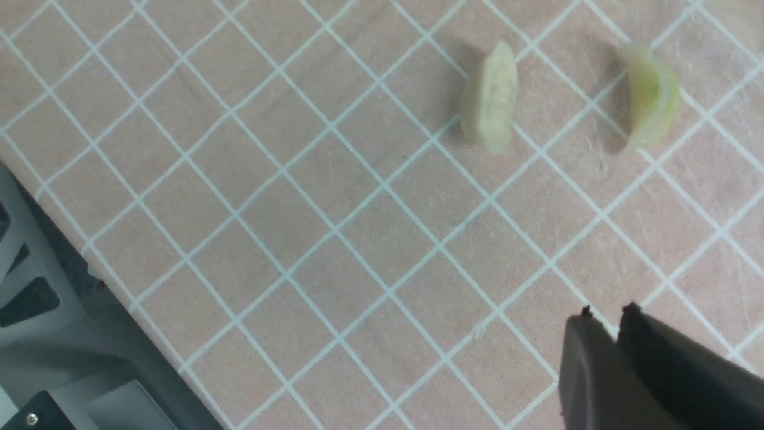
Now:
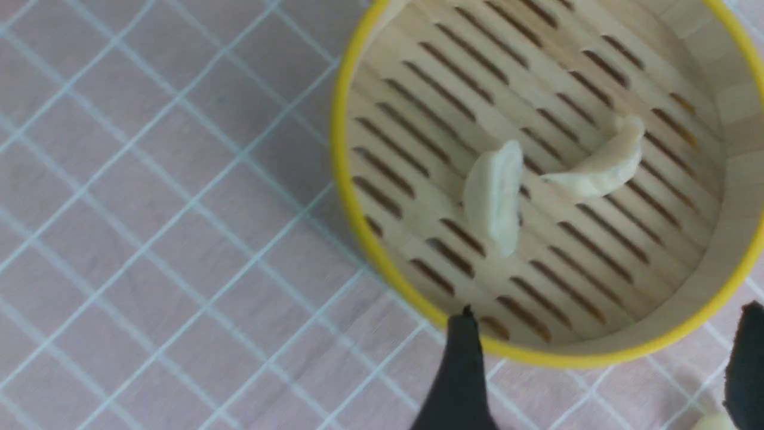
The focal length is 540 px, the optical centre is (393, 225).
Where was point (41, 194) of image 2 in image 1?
out of view
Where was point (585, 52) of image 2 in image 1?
out of view
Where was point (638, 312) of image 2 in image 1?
out of view
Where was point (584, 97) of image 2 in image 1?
out of view
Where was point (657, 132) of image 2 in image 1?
out of view
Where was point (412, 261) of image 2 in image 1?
out of view
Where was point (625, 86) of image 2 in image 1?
out of view
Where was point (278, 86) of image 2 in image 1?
out of view
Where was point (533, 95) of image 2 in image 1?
out of view
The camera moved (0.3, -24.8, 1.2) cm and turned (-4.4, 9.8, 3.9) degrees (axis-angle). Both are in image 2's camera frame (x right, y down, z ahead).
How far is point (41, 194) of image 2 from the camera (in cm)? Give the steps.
In image 1: out of view, so can't triangulate
Depth by eye ≈ 31.0 cm
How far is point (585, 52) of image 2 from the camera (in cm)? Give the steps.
In image 1: out of view, so can't triangulate
Depth by eye ≈ 30.2 cm
